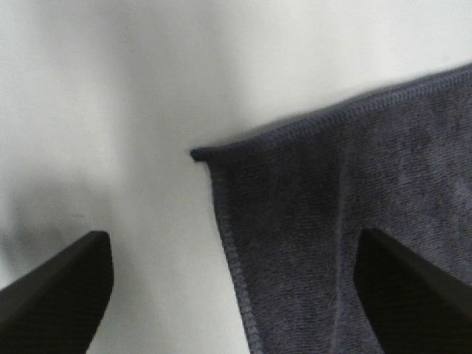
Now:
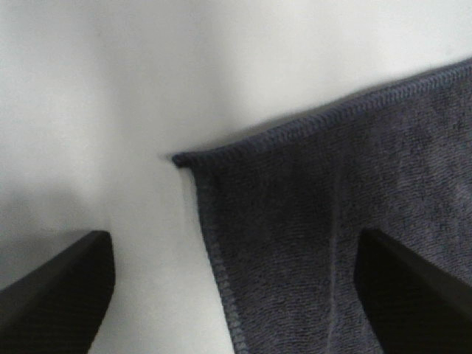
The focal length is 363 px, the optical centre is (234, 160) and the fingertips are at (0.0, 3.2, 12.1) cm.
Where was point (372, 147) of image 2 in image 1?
[375, 146]
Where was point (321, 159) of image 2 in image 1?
[326, 156]
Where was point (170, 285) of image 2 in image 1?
[186, 270]
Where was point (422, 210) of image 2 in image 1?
[423, 206]
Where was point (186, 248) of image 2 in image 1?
[202, 235]
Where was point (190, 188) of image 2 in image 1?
[206, 180]
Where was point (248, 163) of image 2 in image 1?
[260, 158]
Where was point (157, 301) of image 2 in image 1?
[174, 285]
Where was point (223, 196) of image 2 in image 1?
[237, 188]
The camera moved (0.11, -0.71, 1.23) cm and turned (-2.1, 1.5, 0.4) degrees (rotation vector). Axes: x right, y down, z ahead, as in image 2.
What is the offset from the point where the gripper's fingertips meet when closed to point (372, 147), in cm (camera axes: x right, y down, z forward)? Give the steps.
Match in image 1: (375, 146)
Lens distortion: small
Without the rotation = (375, 146) rotated by (2.1, -1.5, -0.4) degrees = (364, 132)
Shift in y = 132 - 147 = -15 px
Pixels from centre = 132 - 160 = -28 px
Depth = (focal length * move down - pixels from centre * move ahead) / shift = (363 * (-0.71) - (-28) * 1.23) / (-15) = (-257.73 - (-34.44)) / (-15) = -223.29 / (-15) = 14.9 cm
Right of the camera = (x - centre x) * depth / focal length = (372 - 234) * 14.9 / 363 = 5.7 cm
Down from the camera = (y - centre y) * depth / focal length = (147 - 160) * 14.9 / 363 = -0.5 cm
From the fingertips = (right, down, depth) - fingertips = (5.7, -0.5, 14.9) - (0.0, 3.2, 12.1) = (5.7, -3.7, 2.8) cm
Between the fingers? no
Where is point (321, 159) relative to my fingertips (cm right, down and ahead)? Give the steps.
Match in image 1: (326, 156)
Lens distortion: small
Without the rotation = (326, 156) rotated by (2.1, -1.5, -0.4) degrees = (316, 142)
Shift in y = 142 - 159 = -17 px
Pixels from centre = 142 - 160 = -18 px
Depth = (focal length * move down - pixels from centre * move ahead) / shift = (363 * (-0.71) - (-18) * 1.23) / (-17) = (-257.73 - (-22.14)) / (-17) = -235.59 / (-17) = 13.9 cm
Right of the camera = (x - centre x) * depth / focal length = (321 - 234) * 13.9 / 363 = 3.3 cm
Down from the camera = (y - centre y) * depth / focal length = (159 - 160) * 13.9 / 363 = 0.0 cm
From the fingertips = (right, down, depth) - fingertips = (3.3, 0.0, 13.9) - (0.0, 3.2, 12.1) = (3.3, -3.2, 1.8) cm
Between the fingers? no
